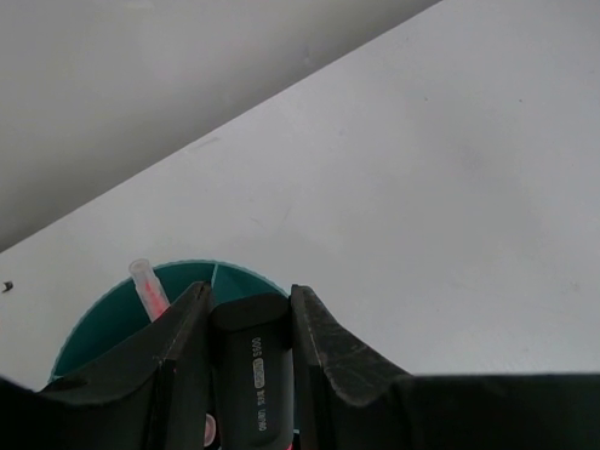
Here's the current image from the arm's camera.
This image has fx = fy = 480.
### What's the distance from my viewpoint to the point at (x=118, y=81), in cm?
Estimated at 34.9 centimetres.

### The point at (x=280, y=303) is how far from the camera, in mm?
About 143 millimetres.

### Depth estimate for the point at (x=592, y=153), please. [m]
Estimated at 0.352 metres.

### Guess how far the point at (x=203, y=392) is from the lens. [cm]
About 10.9 centimetres from the camera.

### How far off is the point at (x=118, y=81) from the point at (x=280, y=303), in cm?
The distance is about 27.7 centimetres.

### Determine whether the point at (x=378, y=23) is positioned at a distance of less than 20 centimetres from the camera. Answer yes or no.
No

